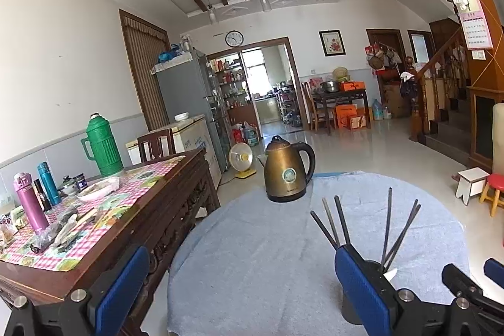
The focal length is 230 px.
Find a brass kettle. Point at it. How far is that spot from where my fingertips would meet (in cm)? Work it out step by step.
Where the fingertips would meet: at (239, 241), depth ~ 13.1 cm
Brass kettle: at (285, 176), depth ~ 81.9 cm
Forward = object depth - fingertip depth = 81.9 - 13.1 = 68.8 cm
Right of the fingertips ~ 16.4 cm
Down from the fingertips ~ -5.1 cm
Straight-line distance = sqrt(forward**2 + right**2 + down**2) = sqrt(68.8**2 + 16.4**2 + (-5.1)**2) = 70.9 cm
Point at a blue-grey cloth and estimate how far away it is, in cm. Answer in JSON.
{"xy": [254, 284], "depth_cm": 51.1}
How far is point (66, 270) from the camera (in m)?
0.350
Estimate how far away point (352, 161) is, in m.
2.611
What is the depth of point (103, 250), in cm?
41.0
